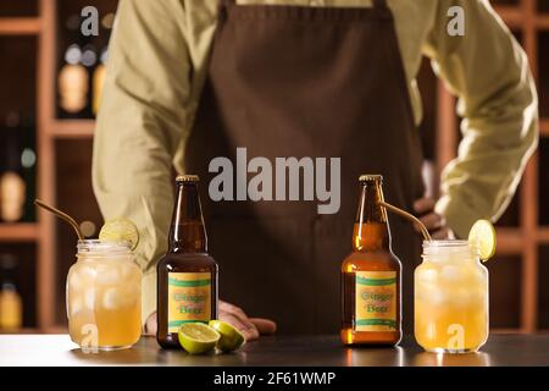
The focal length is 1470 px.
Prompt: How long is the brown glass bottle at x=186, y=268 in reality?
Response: about 0.20 m

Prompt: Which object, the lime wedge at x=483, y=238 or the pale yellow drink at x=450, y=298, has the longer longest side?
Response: the pale yellow drink

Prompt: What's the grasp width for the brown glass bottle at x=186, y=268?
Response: about 0.07 m

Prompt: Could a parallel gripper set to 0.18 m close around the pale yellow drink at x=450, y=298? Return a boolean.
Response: true

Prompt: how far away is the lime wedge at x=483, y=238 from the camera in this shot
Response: about 1.74 m

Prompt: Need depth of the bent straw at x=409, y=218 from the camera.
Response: about 1.83 m

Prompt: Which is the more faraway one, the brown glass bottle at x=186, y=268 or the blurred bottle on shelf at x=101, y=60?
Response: the blurred bottle on shelf

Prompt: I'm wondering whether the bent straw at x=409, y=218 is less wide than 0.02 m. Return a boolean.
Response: true

